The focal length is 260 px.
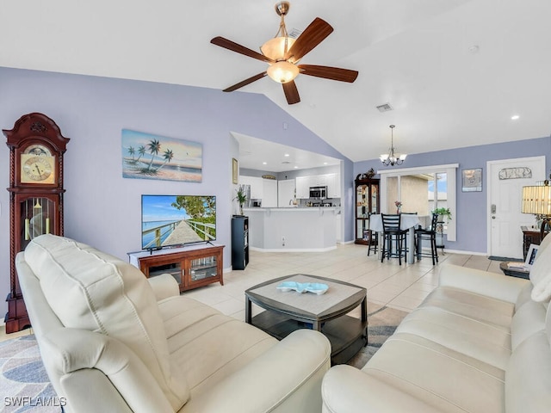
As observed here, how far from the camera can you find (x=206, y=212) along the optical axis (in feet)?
12.9

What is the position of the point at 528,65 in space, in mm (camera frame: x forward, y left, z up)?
(3461, -3360, 1872)

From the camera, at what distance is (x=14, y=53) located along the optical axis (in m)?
2.40

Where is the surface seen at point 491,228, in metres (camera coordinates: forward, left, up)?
(5.67, -4.70, -0.48)

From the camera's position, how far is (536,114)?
4496 mm

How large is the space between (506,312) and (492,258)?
4.91m

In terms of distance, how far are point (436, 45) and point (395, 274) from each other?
10.7 ft

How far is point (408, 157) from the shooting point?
22.4ft

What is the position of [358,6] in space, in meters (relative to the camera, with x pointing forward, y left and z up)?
(2.46, -0.78, 1.89)

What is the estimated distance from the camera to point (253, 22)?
254 centimetres

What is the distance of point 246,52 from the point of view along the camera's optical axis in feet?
7.43

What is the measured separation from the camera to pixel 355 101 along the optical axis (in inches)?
188

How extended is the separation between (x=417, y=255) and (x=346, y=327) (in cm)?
399

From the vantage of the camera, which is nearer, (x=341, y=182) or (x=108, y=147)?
(x=108, y=147)

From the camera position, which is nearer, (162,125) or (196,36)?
(196,36)

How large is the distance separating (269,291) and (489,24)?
12.4 feet

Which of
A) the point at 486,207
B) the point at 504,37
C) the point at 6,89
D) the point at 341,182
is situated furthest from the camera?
the point at 341,182

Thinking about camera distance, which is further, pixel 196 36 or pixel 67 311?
pixel 196 36

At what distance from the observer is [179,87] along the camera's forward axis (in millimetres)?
3727

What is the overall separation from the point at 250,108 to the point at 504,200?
5615 mm

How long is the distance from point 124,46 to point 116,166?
134cm

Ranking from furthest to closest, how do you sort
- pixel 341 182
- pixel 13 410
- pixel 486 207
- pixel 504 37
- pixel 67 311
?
pixel 341 182 > pixel 486 207 > pixel 504 37 > pixel 13 410 > pixel 67 311

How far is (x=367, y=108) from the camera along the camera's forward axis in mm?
4934
